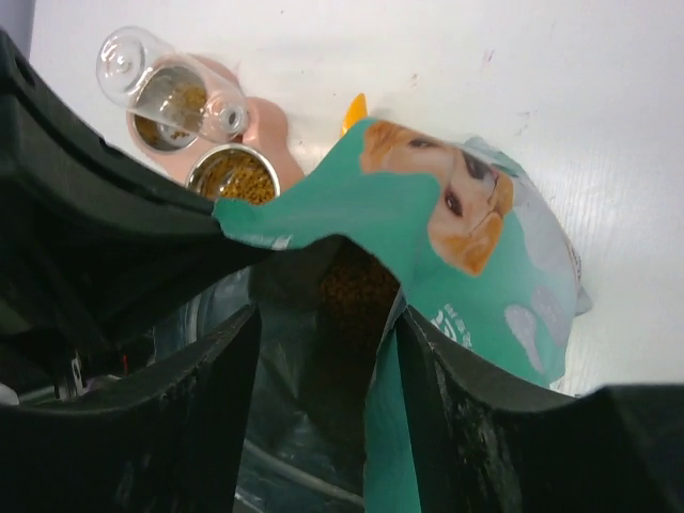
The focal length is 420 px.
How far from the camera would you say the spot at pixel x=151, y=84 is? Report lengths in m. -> 0.342 metres or so.
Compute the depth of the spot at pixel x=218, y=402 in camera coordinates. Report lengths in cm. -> I'd say 10.1 centimetres.
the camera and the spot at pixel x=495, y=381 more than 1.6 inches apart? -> Yes.
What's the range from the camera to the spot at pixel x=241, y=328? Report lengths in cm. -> I'd estimate 12.1 centimetres.
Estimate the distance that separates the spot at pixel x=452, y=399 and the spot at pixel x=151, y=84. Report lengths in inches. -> Just about 14.3 inches.
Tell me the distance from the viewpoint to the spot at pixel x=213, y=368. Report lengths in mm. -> It's roughly 96 millimetres from the lens.
